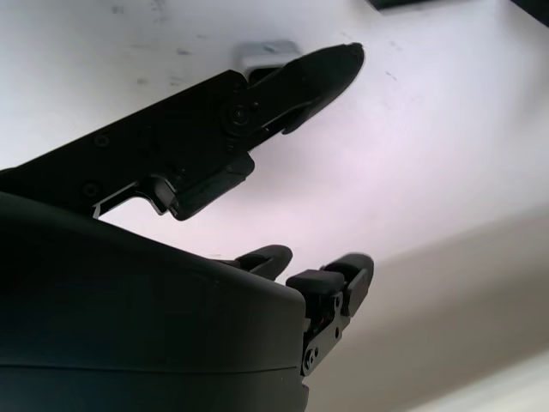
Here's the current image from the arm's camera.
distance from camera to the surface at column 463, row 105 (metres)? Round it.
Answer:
0.32 metres
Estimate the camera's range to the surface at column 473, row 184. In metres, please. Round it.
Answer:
0.50 metres
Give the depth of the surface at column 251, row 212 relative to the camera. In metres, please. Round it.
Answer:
0.36 metres
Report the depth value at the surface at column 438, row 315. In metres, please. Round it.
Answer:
0.80 metres
